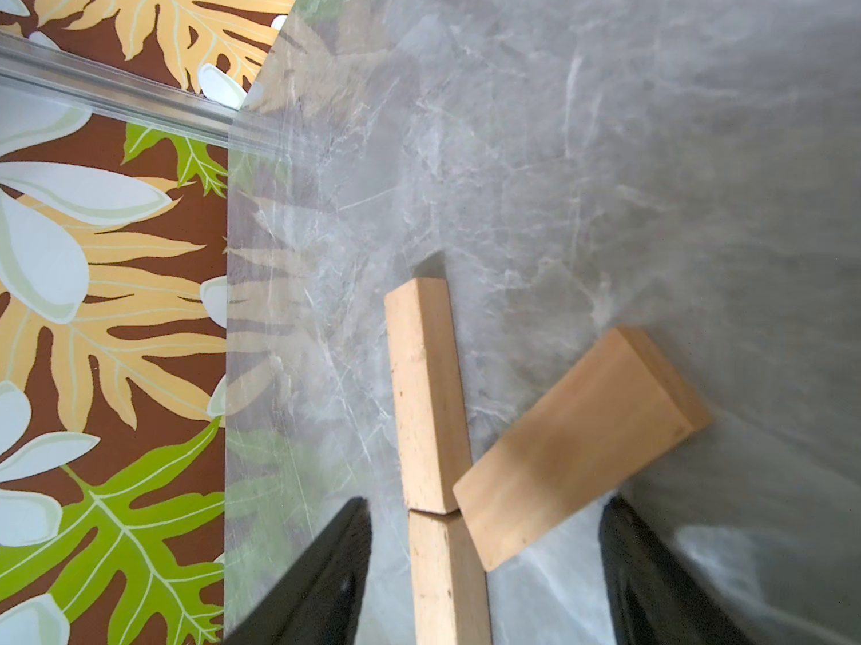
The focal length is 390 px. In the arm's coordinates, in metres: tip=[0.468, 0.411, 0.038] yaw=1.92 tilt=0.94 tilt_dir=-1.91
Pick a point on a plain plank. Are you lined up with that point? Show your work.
Plain plank: pixel (621, 407)
Where the gripper would land, going straight down: (517, 505)
Error right in the image ~ 0.031 m
Error up in the image ~ 0.028 m
Image right, in the arm's axes = (cos(yaw), sin(yaw)) = (cos(1.92), sin(1.92)) = (-0.342, 0.940)
Image up, in the arm's axes = (-sin(yaw), cos(yaw)) = (-0.940, -0.342)
Move = error right * image right + error up * image up = 0.031 * (-0.342, 0.940) + 0.028 * (-0.940, -0.342) = (-0.037, 0.020) m
Target = tip + move = (0.468, 0.411) + (-0.037, 0.020) = (0.431, 0.431) m
Length of the move = sqrt((-0.037)**2 + 0.020**2) = 0.042 m
Lined up (within 0.02 m)? 0.042 >= 0.02, so no
